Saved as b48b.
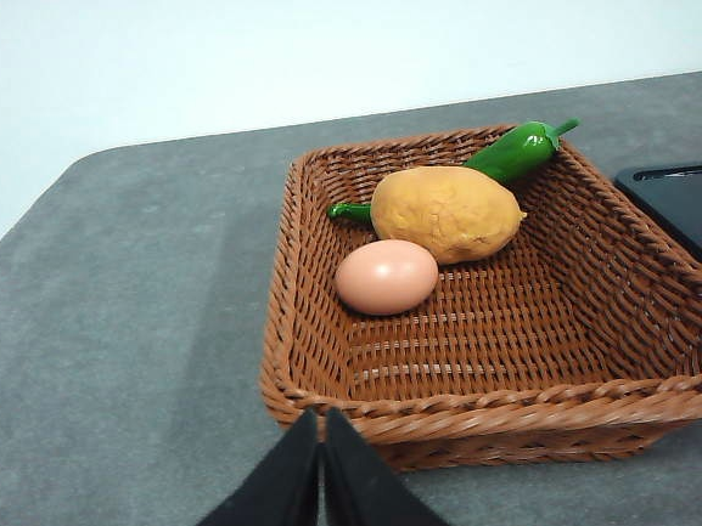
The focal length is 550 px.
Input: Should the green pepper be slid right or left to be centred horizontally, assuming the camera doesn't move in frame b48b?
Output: left
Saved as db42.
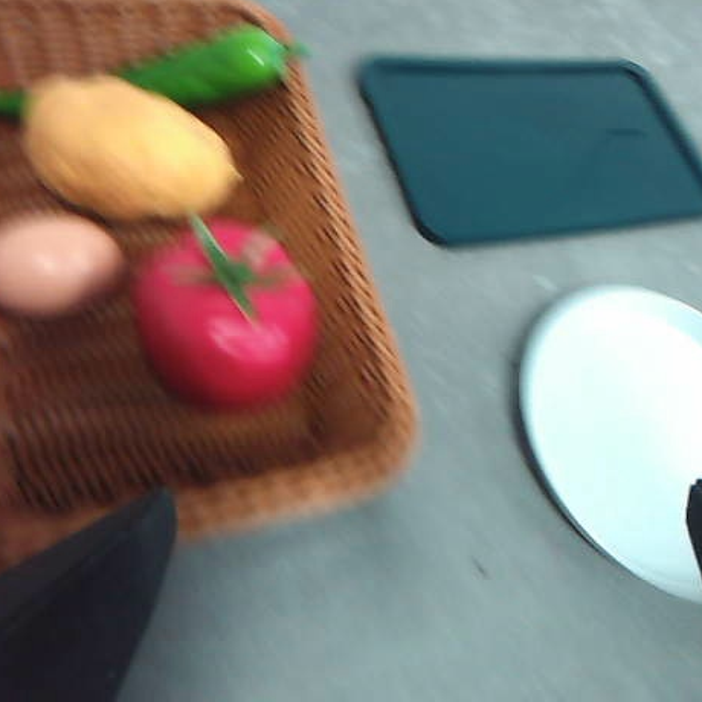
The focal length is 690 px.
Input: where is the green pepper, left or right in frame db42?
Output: left
